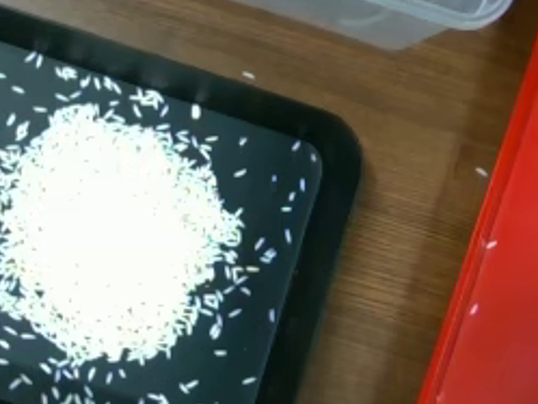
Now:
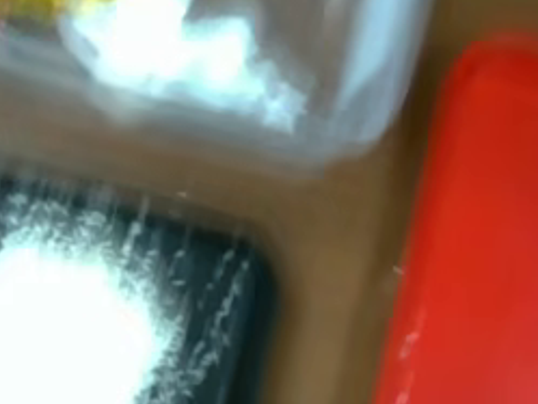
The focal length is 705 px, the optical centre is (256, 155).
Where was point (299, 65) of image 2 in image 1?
out of view
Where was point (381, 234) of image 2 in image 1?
[467, 131]
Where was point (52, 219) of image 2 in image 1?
[104, 97]
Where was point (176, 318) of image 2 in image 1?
[236, 211]
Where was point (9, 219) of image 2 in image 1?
[57, 95]
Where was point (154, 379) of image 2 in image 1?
[210, 274]
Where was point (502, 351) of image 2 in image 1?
out of view
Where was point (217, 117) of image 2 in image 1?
out of view
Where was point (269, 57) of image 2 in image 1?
out of view
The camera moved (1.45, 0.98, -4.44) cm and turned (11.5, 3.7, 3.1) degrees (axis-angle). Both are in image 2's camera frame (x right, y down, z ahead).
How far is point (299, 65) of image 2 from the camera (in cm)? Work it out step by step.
Match in image 1: out of view, so can't triangulate
Depth ~ 43.7 cm
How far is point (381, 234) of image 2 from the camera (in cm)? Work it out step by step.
Match in image 1: (467, 131)
Lens distortion: small
Corrected for the turn = (467, 131) rotated by (-11.5, -3.7, -3.1) degrees = (423, 263)
Shift in x = 423 - 381 = 42 px
Pixels from centre = 423 - 256 = 167 px
Depth = (focal length * move right - pixels from centre * move ahead) / shift = (705 * 1.45 - 167 * (-4.44)) / 42 = (1022.25 - (-741.48)) / 42 = 1763.73 / 42 = 42.0 cm
